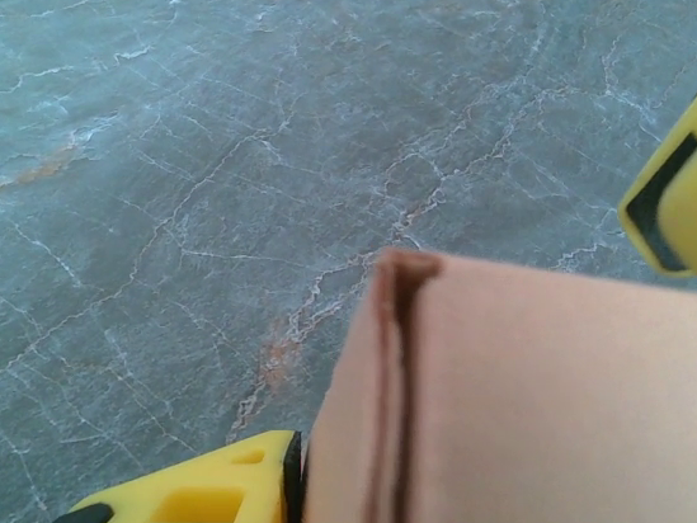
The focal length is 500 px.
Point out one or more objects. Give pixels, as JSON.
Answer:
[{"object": "box", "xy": [536, 433]}]

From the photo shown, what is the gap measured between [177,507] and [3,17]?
215 millimetres

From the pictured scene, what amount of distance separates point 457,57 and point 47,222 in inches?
7.37

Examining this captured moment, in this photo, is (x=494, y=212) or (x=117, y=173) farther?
(x=494, y=212)

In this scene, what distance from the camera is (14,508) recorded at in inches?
4.09

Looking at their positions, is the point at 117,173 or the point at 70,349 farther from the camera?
the point at 117,173

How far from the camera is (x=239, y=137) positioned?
18.0cm

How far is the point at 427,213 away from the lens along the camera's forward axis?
6.94 inches

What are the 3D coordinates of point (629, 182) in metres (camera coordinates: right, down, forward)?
(0.114, -0.032, 0.207)

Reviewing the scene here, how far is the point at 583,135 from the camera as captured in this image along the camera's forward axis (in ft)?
0.721

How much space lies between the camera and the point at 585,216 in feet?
0.626

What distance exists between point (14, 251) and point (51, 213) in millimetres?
16

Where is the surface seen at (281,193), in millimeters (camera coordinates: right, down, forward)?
(-23, -23, 169)

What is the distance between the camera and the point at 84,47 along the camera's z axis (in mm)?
192

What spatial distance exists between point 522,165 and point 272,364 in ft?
0.424

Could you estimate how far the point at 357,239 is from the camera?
0.164 meters

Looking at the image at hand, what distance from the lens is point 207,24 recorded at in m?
0.215

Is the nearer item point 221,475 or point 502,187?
point 221,475
